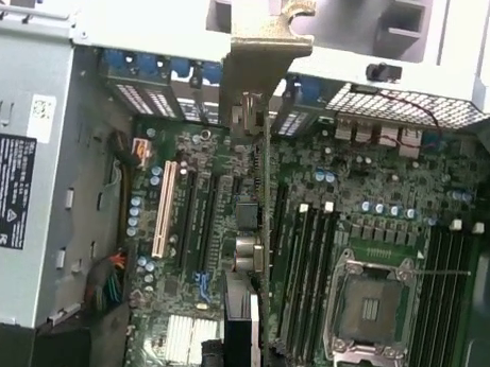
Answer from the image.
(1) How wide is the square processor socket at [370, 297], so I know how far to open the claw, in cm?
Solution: 5.3 centimeters
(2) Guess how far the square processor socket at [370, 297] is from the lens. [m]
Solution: 0.380 meters
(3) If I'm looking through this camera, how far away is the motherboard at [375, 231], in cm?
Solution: 37.7 centimeters
